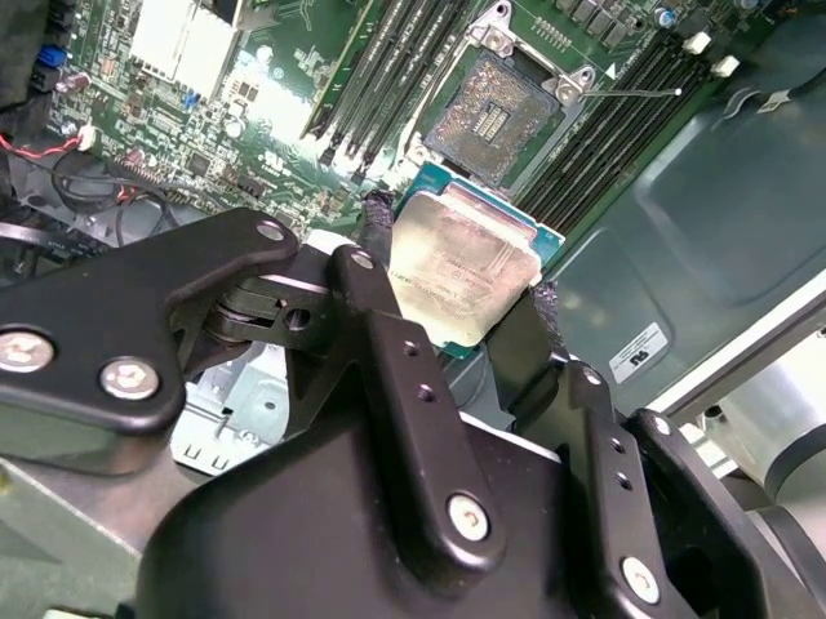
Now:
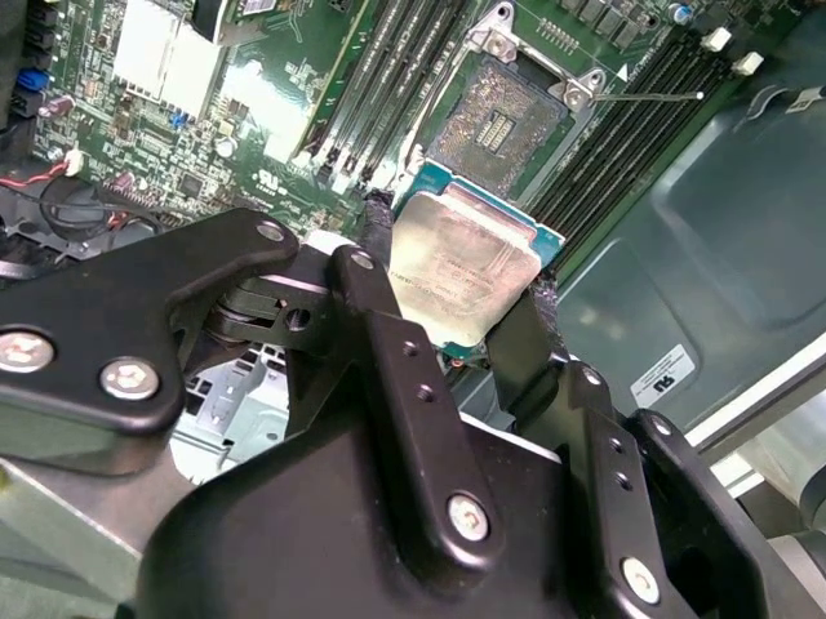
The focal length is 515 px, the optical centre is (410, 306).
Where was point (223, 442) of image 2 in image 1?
[223, 411]
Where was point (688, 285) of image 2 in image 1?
[665, 269]
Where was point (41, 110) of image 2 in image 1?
[59, 85]
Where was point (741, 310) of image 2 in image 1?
[710, 289]
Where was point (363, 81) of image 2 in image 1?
[367, 70]
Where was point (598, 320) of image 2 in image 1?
[581, 304]
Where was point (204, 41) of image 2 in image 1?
[223, 24]
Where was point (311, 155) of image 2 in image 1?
[316, 138]
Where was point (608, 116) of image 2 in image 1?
[596, 111]
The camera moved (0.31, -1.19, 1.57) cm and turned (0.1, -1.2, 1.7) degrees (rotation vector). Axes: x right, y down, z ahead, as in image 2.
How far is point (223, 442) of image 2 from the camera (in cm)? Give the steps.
In image 1: (223, 411)
Lens distortion: small
Without the rotation = (223, 411) rotated by (-0.1, 1.2, -1.7) degrees = (238, 416)
Shift in y = 416 - 442 = -26 px
Pixels from centre = 416 - 306 = 110 px
Depth = (focal length × move down - pixels from centre × move ahead) / shift = (515 × (-1.19) - 110 × 1.57) / (-26) = (-612.85 - 172.7) / (-26) = -785.55 / (-26) = 30.2 cm
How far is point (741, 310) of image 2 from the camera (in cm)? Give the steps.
In image 1: (710, 289)
Lens distortion: small
Without the rotation = (710, 289) rotated by (-0.1, 1.2, -1.7) degrees = (724, 281)
Shift in y = 281 - 310 = -29 px
Pixels from centre = 281 - 306 = -25 px
Depth = (focal length × move down - pixels from centre × move ahead) / shift = (515 × (-1.19) - (-25) × 1.57) / (-29) = (-612.85 - (-39.25)) / (-29) = -573.6 / (-29) = 19.8 cm
